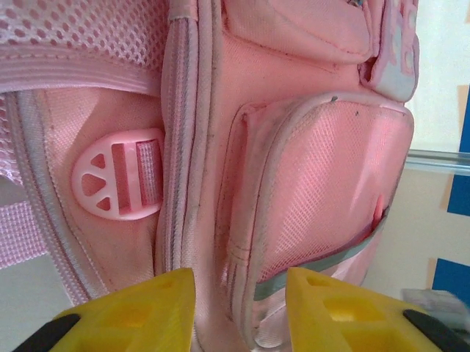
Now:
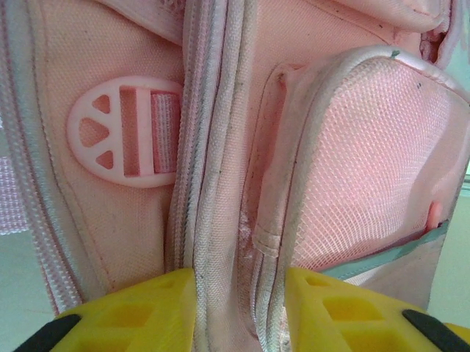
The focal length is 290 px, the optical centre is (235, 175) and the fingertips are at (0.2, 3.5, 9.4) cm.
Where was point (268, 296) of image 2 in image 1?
[241, 294]
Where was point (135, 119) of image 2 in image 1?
[125, 168]
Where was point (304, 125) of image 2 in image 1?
[264, 168]
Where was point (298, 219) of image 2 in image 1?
[263, 237]
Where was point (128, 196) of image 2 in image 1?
[123, 228]
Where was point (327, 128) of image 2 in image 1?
[282, 167]
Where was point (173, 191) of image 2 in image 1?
[159, 218]
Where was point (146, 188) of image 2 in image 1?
[137, 219]
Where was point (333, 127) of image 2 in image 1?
[287, 164]
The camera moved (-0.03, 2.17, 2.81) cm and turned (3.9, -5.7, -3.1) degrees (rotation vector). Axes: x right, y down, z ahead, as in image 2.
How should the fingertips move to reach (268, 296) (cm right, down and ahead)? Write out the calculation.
In image 1: (241, 294)
Lens distortion: small
Corrected for the turn = (241, 294) rotated by (-3.9, 5.7, 3.1) degrees = (263, 320)
Parallax in y = 320 − 296 = 24 px
Pixels from centre = 320 − 175 = 145 px
Depth = (focal length × move down − pixels from centre × move ahead) / parallax = (290 × 2.17 − 145 × 2.81) / 24 = (629.3 − 407.45) / 24 = 221.85 / 24 = 9.2 cm
Right of the camera = (x − centre x) × depth / focal length = (268 − 235) × 9.2 / 290 = 1.0 cm
Down from the camera = (y − centre y) × depth / focal length = (296 − 175) × 9.2 / 290 = 3.8 cm
From the fingertips = (right, down, depth) − fingertips = (1.0, 3.8, 9.2) − (0.2, 3.5, 9.4) = (0.8, 0.3, -0.2) cm
If I closed now, would that point be between the fingertips? yes
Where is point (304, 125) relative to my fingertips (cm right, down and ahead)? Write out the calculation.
In image 1: (264, 168)
Lens distortion: small
Corrected for the turn = (264, 168) rotated by (-3.9, 5.7, 3.1) degrees = (293, 190)
Parallax in y = 190 − 125 = 65 px
Pixels from centre = 190 − 175 = 15 px
Depth = (focal length × move down − pixels from centre × move ahead) / parallax = (290 × 2.17 − 15 × 2.81) / 65 = (629.3 − 42.15) / 65 = 587.15 / 65 = 9.0 cm
Right of the camera = (x − centre x) × depth / focal length = (304 − 235) × 9.0 / 290 = 2.1 cm
Down from the camera = (y − centre y) × depth / focal length = (125 − 175) × 9.0 / 290 = -1.6 cm
From the fingertips = (right, down, depth) − fingertips = (2.1, -1.6, 9.0) − (0.2, 3.5, 9.4) = (1.9, -5.1, -0.4) cm
If I closed now, would that point be between the fingertips? no
